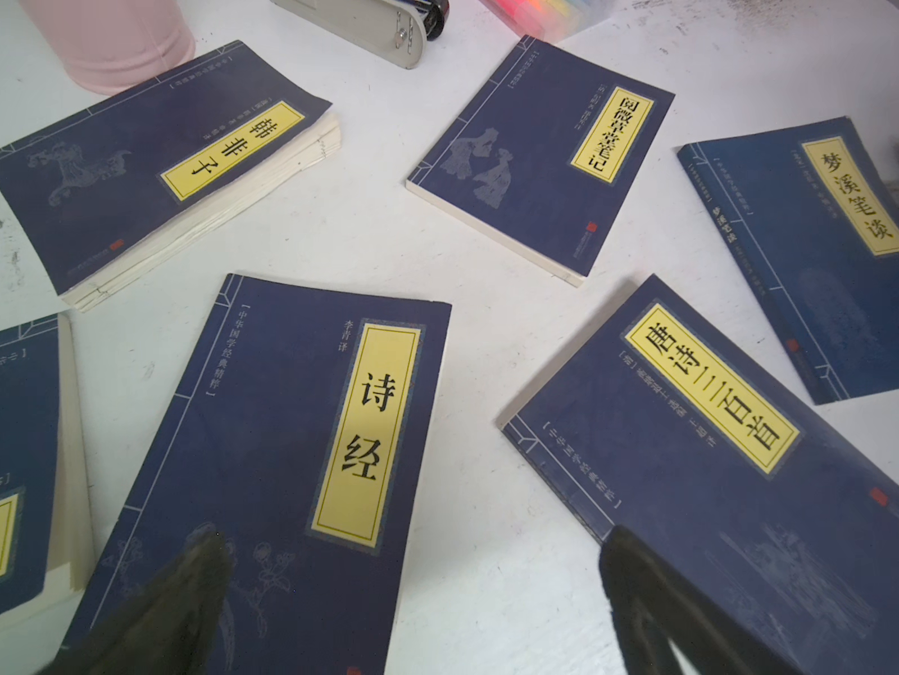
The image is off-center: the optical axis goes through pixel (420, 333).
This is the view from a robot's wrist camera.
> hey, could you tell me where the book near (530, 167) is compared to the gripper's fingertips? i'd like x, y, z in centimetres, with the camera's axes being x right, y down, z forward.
(8.0, -16.2, 17.6)
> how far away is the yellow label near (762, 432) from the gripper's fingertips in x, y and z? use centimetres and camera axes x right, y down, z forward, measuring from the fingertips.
(19.3, 0.2, 11.7)
